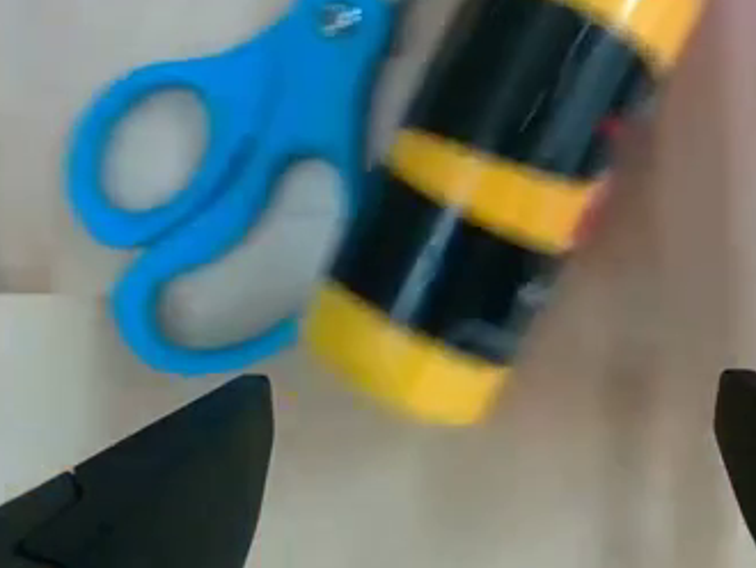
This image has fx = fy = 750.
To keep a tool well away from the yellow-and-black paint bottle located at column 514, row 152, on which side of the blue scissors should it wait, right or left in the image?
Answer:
left
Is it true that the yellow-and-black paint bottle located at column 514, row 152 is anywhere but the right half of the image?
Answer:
no
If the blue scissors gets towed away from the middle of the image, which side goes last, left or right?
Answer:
right
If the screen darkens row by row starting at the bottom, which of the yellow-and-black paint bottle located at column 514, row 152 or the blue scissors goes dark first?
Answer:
the blue scissors
